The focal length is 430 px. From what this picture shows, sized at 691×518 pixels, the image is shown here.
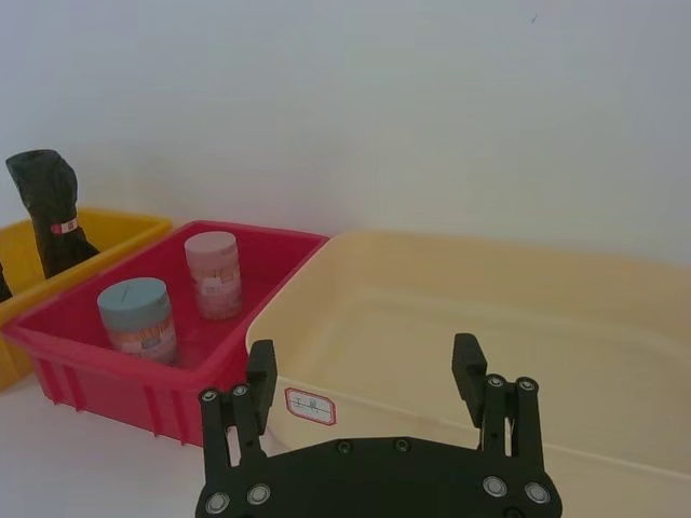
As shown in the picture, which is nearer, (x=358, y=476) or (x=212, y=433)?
(x=358, y=476)

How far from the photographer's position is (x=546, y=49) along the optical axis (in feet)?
1.154

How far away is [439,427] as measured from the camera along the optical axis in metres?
0.192

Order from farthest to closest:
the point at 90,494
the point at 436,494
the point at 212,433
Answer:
the point at 90,494 > the point at 212,433 > the point at 436,494

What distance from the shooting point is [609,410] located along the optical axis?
327 millimetres

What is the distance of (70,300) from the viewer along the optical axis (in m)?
0.359

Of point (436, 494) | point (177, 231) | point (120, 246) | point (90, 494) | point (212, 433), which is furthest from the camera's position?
point (177, 231)

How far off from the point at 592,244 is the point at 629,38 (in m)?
0.178

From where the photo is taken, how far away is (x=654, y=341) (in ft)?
1.301

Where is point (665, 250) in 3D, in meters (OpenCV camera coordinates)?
(0.298, -0.008, 0.392)

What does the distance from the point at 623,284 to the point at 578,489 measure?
26.3 centimetres

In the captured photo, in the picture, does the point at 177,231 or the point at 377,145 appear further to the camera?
the point at 177,231

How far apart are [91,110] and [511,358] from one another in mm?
537

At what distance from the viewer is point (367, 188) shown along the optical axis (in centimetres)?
44.6

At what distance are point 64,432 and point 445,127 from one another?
404mm

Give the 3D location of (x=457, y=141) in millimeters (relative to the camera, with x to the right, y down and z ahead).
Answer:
(105, -111, 402)

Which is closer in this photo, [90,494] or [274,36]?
[90,494]

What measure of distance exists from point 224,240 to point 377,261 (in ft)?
0.535

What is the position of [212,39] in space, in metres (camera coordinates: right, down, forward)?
(-0.135, -0.222, 0.425)

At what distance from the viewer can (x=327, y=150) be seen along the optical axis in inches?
17.34

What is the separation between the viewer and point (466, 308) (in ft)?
1.476

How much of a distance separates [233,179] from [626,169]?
394mm

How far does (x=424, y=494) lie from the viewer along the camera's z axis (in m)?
0.099
